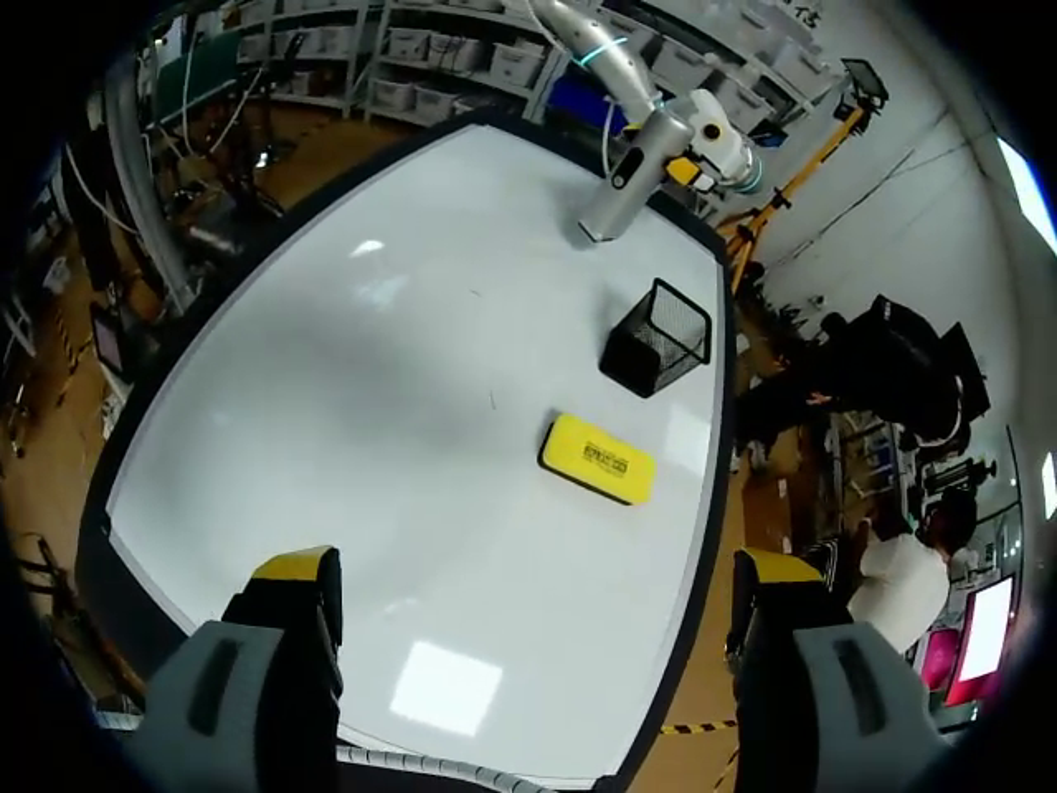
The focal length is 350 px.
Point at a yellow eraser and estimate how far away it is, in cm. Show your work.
Pixel: (582, 453)
Edges: (588, 488), (611, 437)
Apparent span = √((611 − 588)² + (488 − 437)²) = 56 px
Actual span ≈ 5.1 cm
Depth = focal length × actual span / apparent span = 350 × 5.1 / 56 = 31.9 cm
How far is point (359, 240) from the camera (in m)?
0.336
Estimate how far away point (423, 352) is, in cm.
31.4
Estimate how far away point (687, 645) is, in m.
0.286
